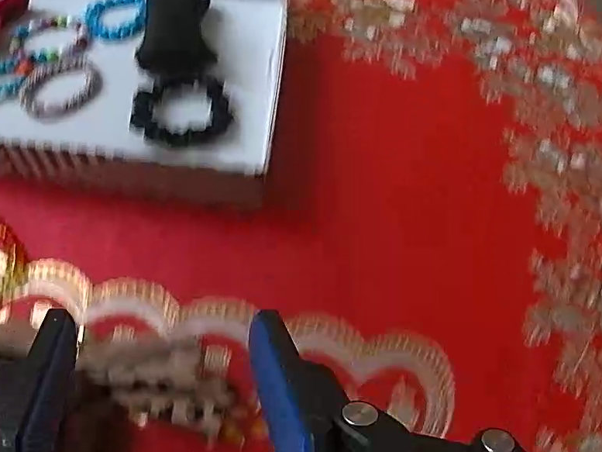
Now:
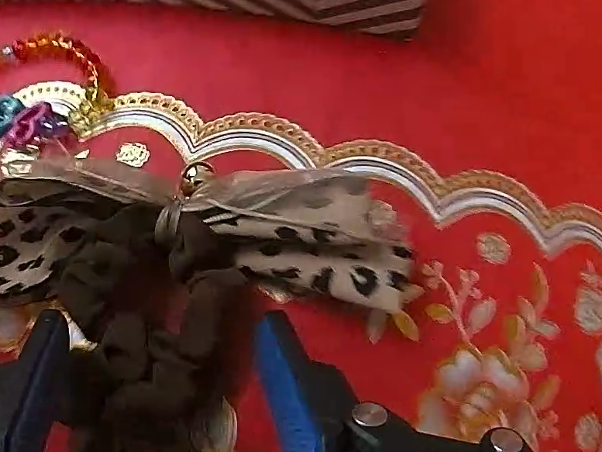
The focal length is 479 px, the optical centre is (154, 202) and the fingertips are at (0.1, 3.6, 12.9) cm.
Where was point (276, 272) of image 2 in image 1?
[136, 406]
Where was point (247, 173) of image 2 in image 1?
[120, 334]
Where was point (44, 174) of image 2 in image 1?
out of view
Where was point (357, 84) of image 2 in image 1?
[211, 253]
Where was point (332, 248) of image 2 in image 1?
[175, 390]
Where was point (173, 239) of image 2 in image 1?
[71, 379]
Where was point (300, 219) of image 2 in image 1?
[151, 372]
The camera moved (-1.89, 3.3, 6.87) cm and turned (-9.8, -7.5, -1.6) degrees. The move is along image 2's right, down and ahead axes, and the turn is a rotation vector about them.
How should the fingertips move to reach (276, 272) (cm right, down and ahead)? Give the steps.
Same point in image 1: (136, 406)
Lens distortion: too large to triangulate
Depth ~ 13.5 cm
Right of the camera ~ 3.6 cm
Down from the camera ~ 2.0 cm
Offset = (right, down, depth) - fingertips = (3.6, 2.0, 13.5) - (0.1, 3.6, 12.9) = (3.5, -1.6, 0.6) cm
Is that point where the fingertips would close? maybe
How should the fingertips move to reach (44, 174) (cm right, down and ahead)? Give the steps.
Same point in image 1: out of view, so can't triangulate
Depth ~ 15.2 cm
Right of the camera = (x - centre x) * depth / focal length = (44 - 154) * 15.2 / 479 = -3.5 cm
Down from the camera = (y - centre y) * depth / focal length = (174 - 202) * 15.2 / 479 = -0.9 cm
Offset = (right, down, depth) - fingertips = (-3.5, -0.9, 15.2) - (0.1, 3.6, 12.9) = (-3.6, -4.5, 2.3) cm
Is that point where the fingertips would close? no
